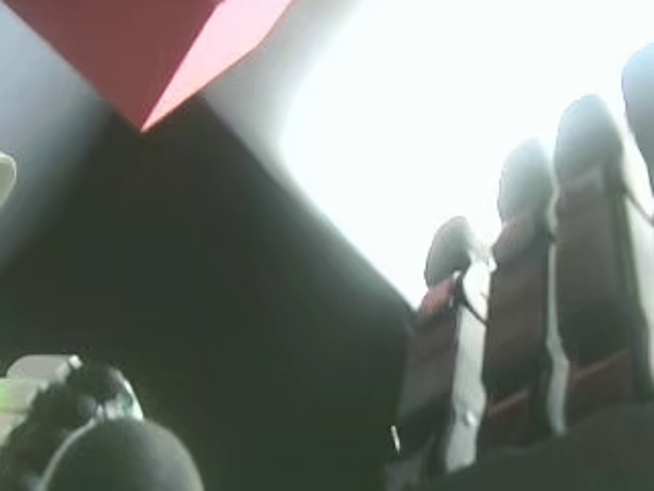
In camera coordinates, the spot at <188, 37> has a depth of 30.7 cm.
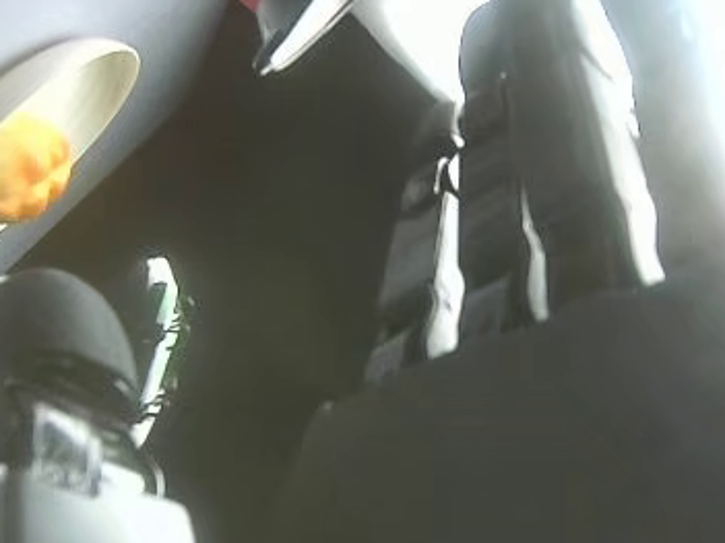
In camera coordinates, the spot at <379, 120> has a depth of 88.0 cm.
